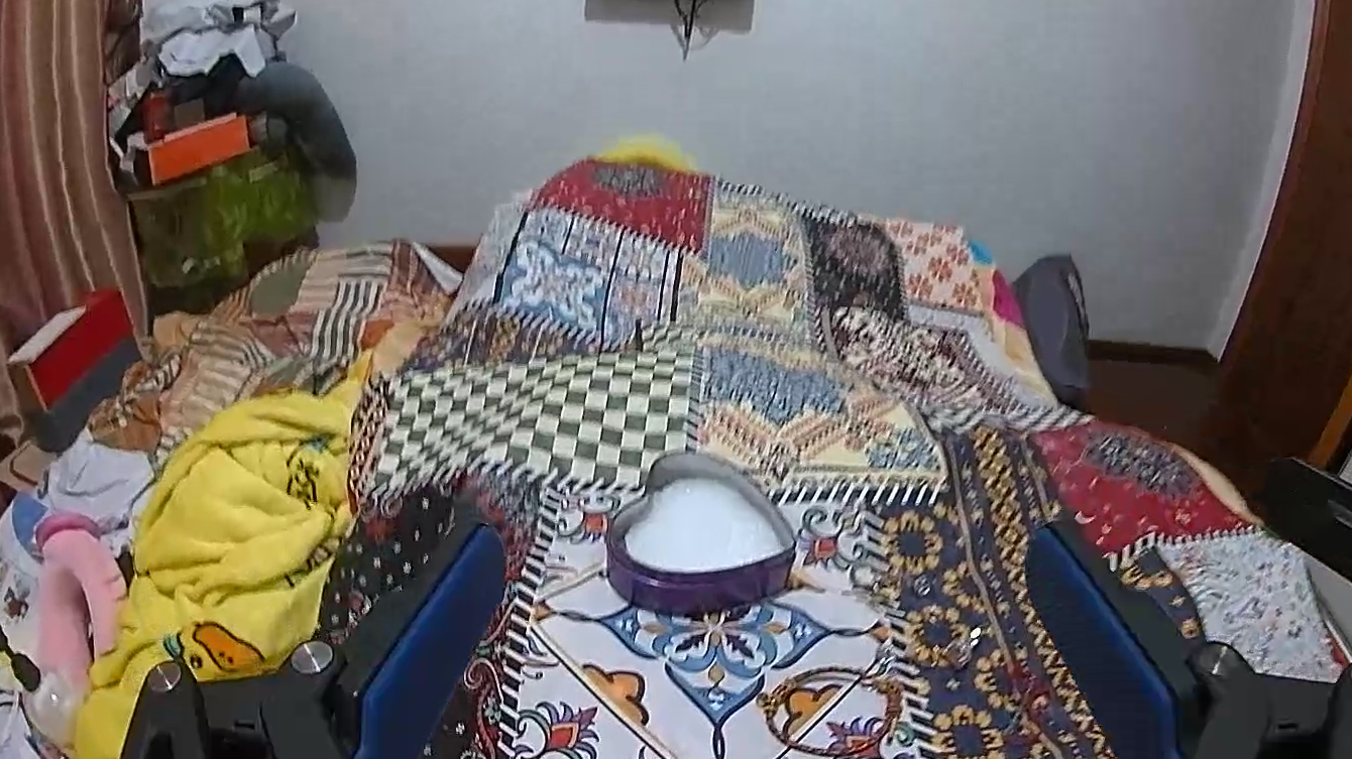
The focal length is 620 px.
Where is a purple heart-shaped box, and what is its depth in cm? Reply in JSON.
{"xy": [642, 585], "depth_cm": 29.8}
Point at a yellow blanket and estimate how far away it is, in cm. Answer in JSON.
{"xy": [244, 521], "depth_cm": 34.9}
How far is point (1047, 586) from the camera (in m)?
0.102
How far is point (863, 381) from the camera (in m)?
0.584
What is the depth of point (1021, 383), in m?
0.746
